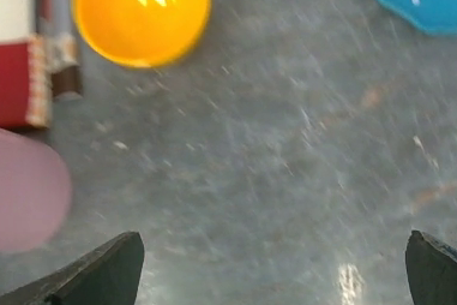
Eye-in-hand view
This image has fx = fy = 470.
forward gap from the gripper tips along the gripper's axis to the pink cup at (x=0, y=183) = 13cm
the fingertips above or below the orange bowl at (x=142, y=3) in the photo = below
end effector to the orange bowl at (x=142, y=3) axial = 31cm
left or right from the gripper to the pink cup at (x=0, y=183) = left
